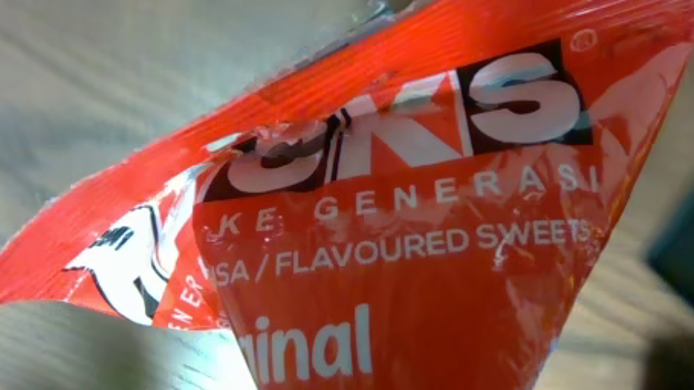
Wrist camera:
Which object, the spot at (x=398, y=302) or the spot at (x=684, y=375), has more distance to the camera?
the spot at (x=684, y=375)

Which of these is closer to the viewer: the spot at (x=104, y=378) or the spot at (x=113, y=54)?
the spot at (x=113, y=54)

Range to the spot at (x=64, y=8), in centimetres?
20.0 cm

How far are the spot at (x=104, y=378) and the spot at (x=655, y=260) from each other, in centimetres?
25.8 cm

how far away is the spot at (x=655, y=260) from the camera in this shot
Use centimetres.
20.0 cm

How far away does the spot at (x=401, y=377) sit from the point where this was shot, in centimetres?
6.3 cm

